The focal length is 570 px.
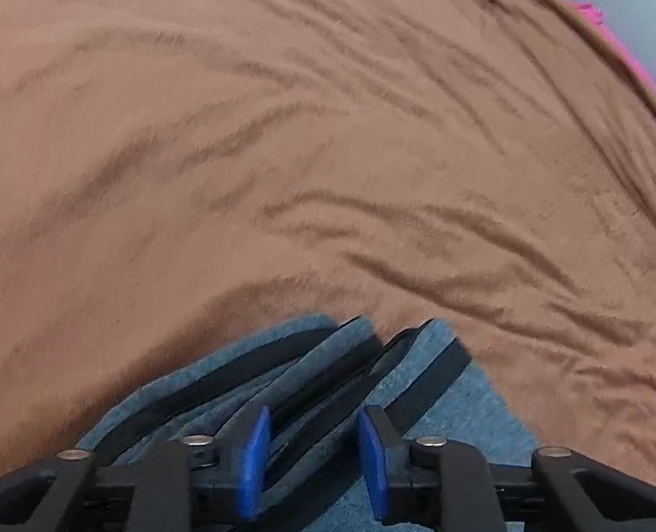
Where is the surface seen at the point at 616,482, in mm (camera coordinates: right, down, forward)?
(48, 35, 80)

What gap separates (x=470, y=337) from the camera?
0.357 meters

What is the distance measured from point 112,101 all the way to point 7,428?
6.96 inches

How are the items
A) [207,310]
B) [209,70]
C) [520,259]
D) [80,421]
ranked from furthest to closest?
[520,259] → [209,70] → [207,310] → [80,421]

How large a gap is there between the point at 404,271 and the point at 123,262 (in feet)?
0.584

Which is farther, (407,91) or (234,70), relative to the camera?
(407,91)

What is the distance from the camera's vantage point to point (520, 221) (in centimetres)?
44.7

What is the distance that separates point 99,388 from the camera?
0.674 feet

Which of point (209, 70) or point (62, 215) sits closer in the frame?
point (62, 215)

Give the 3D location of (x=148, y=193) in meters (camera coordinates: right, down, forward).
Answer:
(-0.084, -0.034, 0.258)

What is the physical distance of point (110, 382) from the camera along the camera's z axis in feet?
0.688

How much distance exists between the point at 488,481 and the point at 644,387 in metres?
0.443

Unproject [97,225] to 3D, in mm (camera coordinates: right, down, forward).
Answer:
(-100, -18, 234)

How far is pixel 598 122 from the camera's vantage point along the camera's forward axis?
0.654 m

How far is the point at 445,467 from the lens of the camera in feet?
0.303

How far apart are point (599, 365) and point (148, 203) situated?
357 millimetres

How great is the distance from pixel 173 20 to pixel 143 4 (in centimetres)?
2.3

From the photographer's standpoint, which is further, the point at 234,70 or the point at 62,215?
the point at 234,70

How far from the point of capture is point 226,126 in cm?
31.0

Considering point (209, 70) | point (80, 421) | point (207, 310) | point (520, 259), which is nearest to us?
point (80, 421)

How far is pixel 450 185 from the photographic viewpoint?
415 millimetres

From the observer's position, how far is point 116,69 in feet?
0.944

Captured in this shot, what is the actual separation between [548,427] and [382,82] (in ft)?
0.945
